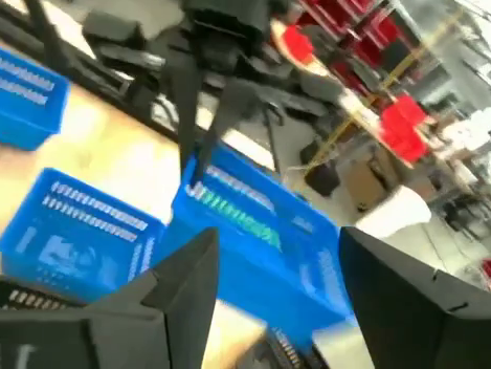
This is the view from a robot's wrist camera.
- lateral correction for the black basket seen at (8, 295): Left.
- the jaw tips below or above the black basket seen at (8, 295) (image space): Above.
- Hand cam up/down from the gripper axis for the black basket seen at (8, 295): Down.
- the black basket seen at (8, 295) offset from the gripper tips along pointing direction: 13.1 cm.
